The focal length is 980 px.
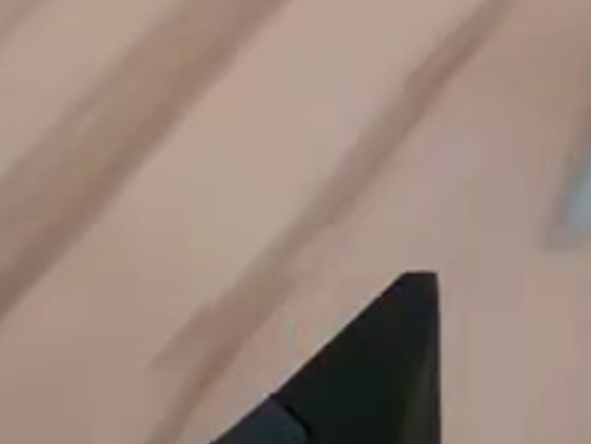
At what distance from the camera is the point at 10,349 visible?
0.236 meters

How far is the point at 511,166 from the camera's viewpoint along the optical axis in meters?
0.253

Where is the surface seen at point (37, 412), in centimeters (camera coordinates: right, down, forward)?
(-5.7, 4.3, 23.4)

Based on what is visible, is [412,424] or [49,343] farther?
[49,343]

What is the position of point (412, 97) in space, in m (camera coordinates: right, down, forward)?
(0.032, -0.033, 0.255)

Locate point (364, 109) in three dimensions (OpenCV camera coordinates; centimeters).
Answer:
(1.9, -3.0, 25.4)

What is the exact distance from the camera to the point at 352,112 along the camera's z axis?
25.3cm

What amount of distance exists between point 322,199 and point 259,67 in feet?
0.127

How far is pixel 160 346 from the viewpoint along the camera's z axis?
9.39 inches

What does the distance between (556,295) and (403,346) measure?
0.173 meters

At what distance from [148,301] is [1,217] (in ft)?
0.132

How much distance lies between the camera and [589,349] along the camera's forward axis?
0.244 m

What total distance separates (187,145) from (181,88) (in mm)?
15

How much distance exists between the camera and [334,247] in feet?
0.807

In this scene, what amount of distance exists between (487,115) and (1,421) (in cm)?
14.0

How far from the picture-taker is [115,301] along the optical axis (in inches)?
9.45

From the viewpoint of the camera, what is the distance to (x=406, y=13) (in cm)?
26.0

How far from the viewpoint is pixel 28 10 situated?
0.254 meters

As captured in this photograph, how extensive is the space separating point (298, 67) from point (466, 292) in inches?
2.89
